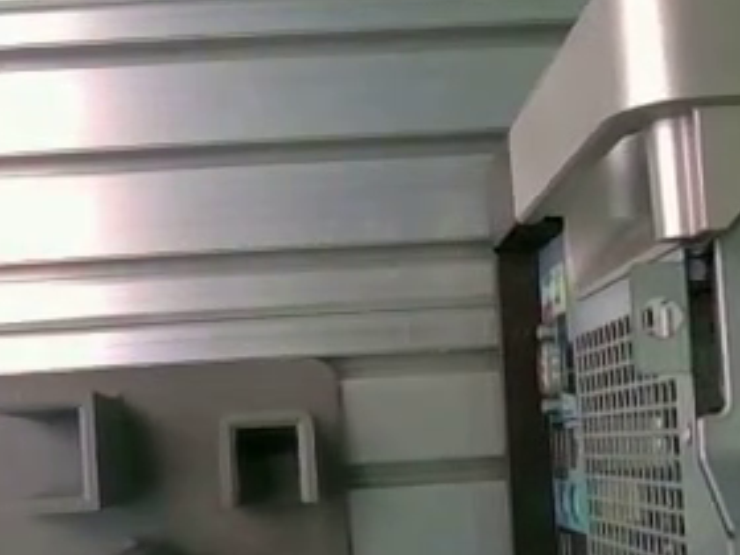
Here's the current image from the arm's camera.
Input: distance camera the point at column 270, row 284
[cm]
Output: 38.2 cm.
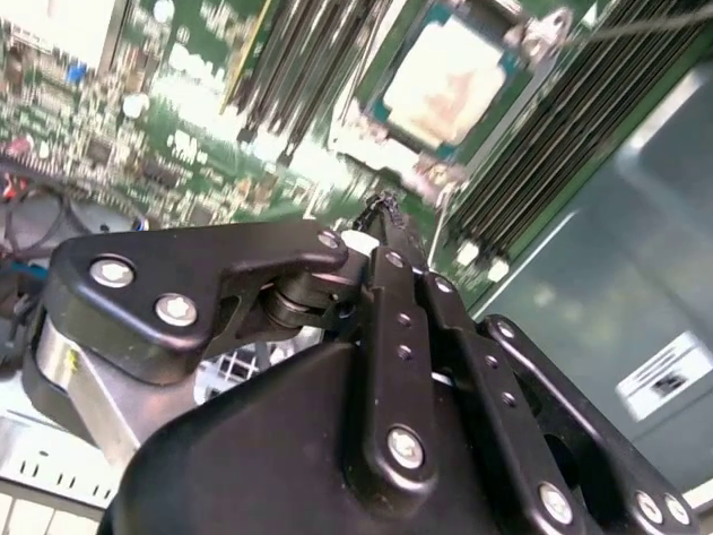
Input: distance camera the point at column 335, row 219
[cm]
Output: 24.4 cm.
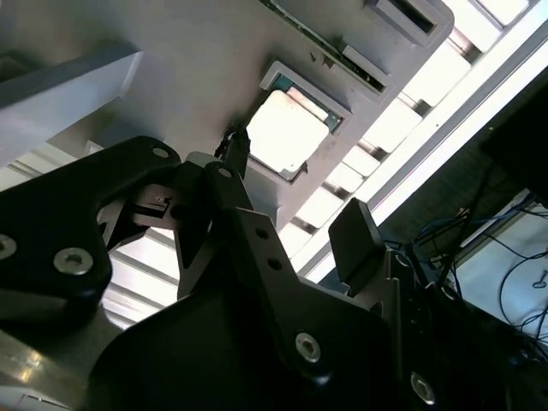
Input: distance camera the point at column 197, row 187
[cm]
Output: 11.1 cm.
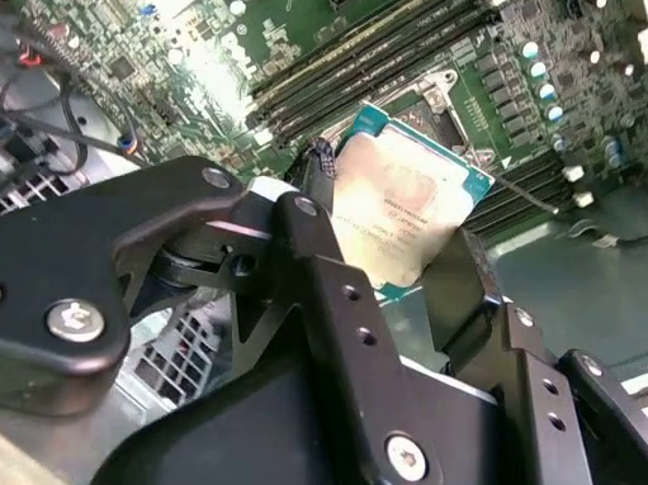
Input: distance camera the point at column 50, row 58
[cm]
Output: 29.8 cm.
